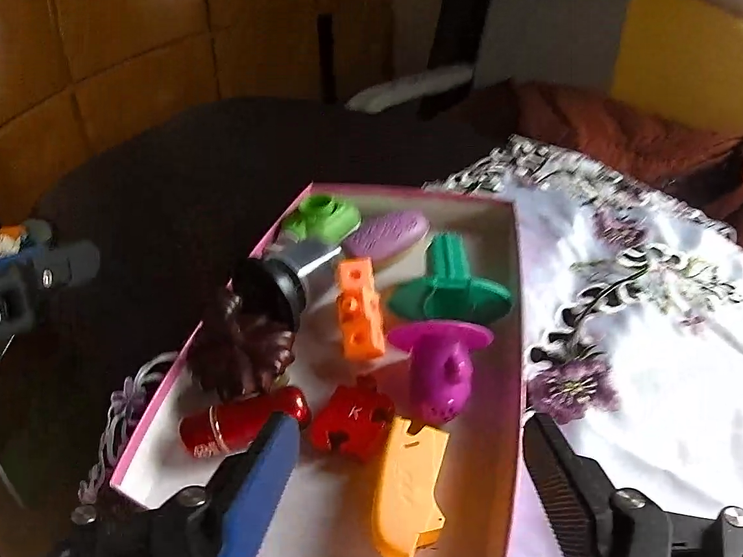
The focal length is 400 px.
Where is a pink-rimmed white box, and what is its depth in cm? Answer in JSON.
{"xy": [320, 534], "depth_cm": 16.8}
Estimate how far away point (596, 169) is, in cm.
43.0
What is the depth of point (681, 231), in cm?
36.8
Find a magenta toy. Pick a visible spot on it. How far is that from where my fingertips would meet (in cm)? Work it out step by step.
Where the fingertips would meet: pixel (412, 421), depth ≈ 12.9 cm
Magenta toy: pixel (438, 347), depth ≈ 20.1 cm
Forward = object depth - fingertip depth = 20.1 - 12.9 = 7.2 cm
Right of the fingertips ≈ 1.4 cm
Down from the fingertips ≈ -1.8 cm
Straight-line distance = √(forward² + right² + down²) = √(7.2² + 1.4² + (-1.8)²) = 7.6 cm
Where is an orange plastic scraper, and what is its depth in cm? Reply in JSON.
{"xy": [406, 514], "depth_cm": 15.1}
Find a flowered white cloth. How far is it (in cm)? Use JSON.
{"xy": [712, 388], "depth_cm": 22.9}
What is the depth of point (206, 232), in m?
0.354
